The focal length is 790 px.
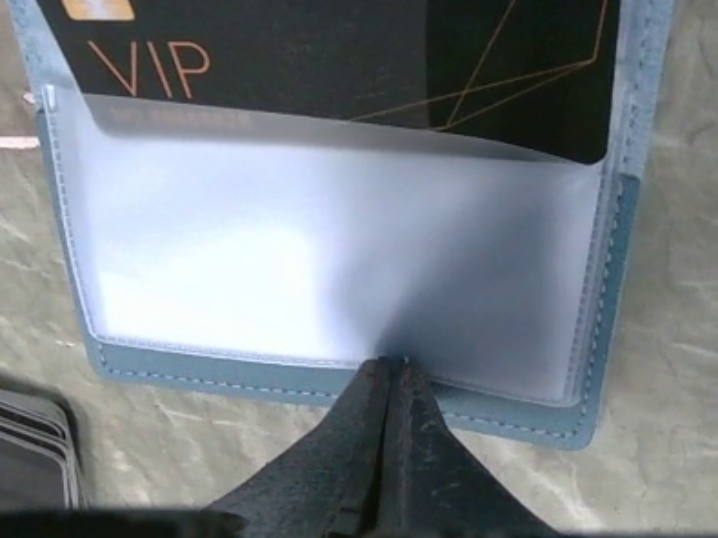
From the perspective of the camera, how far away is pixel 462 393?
14.6cm

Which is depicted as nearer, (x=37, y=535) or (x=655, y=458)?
(x=37, y=535)

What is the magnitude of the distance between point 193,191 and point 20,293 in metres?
0.06

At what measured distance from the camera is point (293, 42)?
117 mm

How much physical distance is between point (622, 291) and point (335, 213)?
0.166 ft

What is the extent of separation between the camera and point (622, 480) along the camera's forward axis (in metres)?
0.15

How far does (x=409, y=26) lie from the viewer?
11.1cm

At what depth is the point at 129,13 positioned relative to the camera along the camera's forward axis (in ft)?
0.40

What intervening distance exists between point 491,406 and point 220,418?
66mm

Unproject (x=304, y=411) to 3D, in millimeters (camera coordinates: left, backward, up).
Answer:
(11, -170, -31)

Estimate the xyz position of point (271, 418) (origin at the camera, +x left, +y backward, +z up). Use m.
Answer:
(0.019, -0.175, -0.033)

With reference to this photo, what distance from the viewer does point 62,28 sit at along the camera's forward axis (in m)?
0.13

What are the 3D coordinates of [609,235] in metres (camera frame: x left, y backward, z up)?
(-0.041, -0.123, 0.005)

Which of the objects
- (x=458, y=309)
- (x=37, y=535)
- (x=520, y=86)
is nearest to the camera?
(x=37, y=535)

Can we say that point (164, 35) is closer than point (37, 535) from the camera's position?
No

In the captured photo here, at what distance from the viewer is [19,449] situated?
0.623 feet

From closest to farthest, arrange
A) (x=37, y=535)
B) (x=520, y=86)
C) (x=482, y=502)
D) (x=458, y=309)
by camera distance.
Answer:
(x=37, y=535), (x=482, y=502), (x=520, y=86), (x=458, y=309)

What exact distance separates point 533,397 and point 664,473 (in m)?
0.03

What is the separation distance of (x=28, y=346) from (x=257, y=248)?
0.08m

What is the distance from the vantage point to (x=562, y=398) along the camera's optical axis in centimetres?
14.1

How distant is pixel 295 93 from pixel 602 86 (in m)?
0.05

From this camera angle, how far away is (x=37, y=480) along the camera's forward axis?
0.637 ft
